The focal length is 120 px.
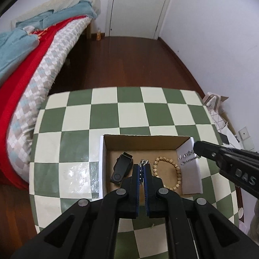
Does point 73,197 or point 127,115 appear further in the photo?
point 127,115

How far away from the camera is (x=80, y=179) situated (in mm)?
229

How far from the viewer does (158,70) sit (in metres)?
1.20

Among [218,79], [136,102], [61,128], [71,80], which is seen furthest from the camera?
[71,80]

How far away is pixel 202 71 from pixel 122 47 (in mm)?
1072

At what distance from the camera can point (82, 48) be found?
4.385 ft

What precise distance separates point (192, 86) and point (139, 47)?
967 millimetres

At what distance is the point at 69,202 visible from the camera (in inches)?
7.89

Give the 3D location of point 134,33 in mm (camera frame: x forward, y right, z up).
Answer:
(1635, 48, 1660)

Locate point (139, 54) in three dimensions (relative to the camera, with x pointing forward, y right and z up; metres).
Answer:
(1.345, 0.104, 0.960)

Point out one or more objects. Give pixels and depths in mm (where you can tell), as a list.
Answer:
- white cardboard box [102, 159]: 186 mm
- wooden bead bracelet [169, 165]
- black watch-like band [121, 169]
- silver chain [144, 162]

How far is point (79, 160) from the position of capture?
0.25 metres

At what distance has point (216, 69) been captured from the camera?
77.1cm

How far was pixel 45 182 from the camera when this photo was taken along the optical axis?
0.691 feet

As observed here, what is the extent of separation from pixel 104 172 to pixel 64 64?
1384mm

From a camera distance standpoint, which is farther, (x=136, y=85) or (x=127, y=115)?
(x=136, y=85)

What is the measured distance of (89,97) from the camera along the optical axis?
335 mm

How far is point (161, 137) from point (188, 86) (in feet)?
3.93
